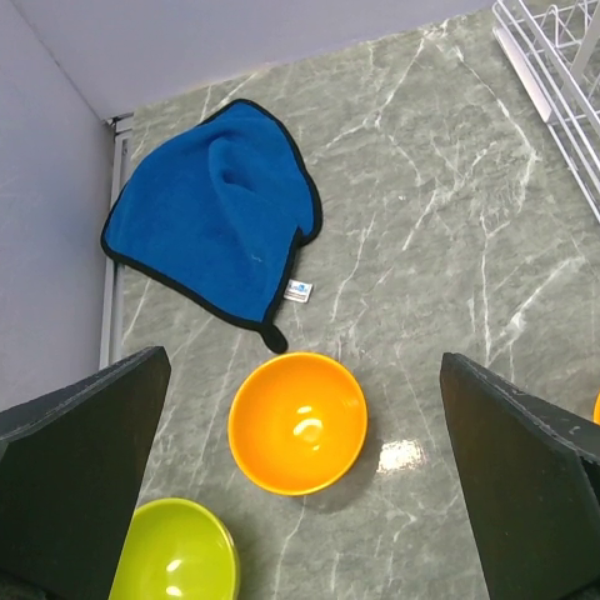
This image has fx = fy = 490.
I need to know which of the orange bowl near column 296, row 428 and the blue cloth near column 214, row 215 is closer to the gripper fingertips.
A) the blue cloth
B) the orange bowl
B
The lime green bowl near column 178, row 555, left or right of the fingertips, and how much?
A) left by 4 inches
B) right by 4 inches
A
